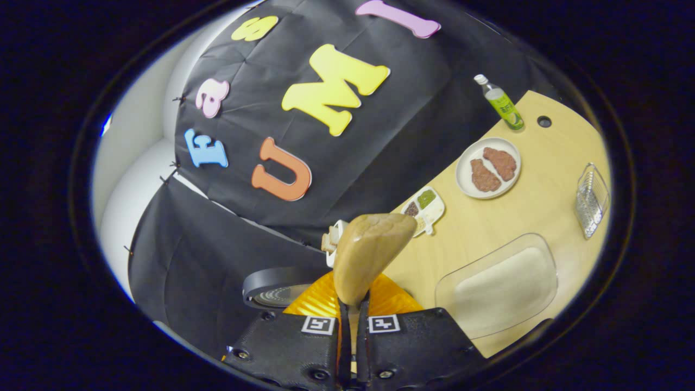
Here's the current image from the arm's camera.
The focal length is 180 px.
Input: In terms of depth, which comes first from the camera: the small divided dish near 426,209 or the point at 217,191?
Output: small divided dish near 426,209
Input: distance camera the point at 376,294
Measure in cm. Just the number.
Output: 9.5
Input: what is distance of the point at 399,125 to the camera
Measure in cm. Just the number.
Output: 55.1
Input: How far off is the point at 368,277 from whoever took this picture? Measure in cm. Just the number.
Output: 8.3
